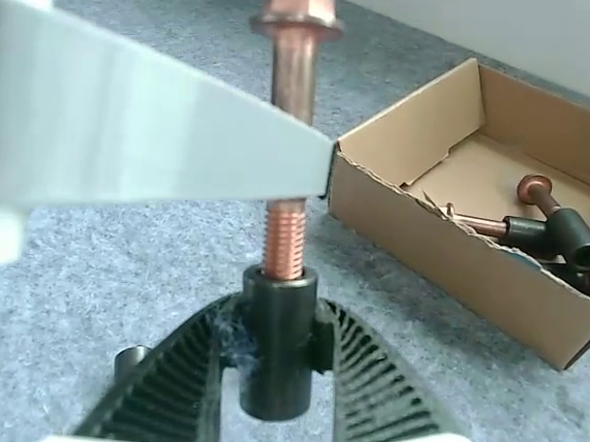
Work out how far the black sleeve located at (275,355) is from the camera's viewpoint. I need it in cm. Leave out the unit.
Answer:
10.5
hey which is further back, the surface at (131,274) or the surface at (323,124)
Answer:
surface at (323,124)
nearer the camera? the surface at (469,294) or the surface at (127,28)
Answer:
surface at (469,294)
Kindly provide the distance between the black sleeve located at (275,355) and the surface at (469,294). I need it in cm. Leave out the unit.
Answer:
16.0
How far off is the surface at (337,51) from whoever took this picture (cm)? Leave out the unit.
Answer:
45.1
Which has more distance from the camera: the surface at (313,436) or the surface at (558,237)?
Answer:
surface at (558,237)
